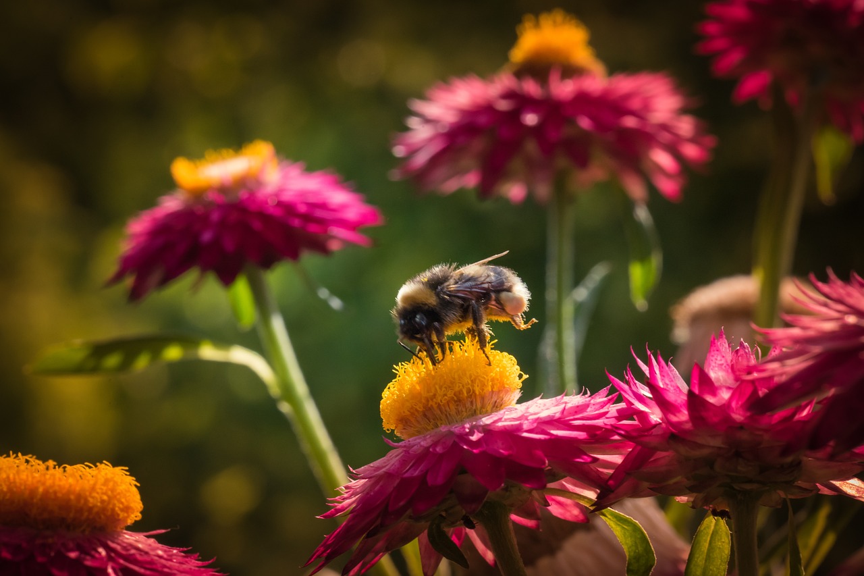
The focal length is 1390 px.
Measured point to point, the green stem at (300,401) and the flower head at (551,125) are 6 cm apart.
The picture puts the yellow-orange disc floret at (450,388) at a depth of 17 cm.
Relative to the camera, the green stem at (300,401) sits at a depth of 21 cm.
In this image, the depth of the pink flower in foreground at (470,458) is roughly 16 cm.
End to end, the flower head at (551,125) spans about 5 cm.
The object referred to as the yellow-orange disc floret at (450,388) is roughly 2 cm long.
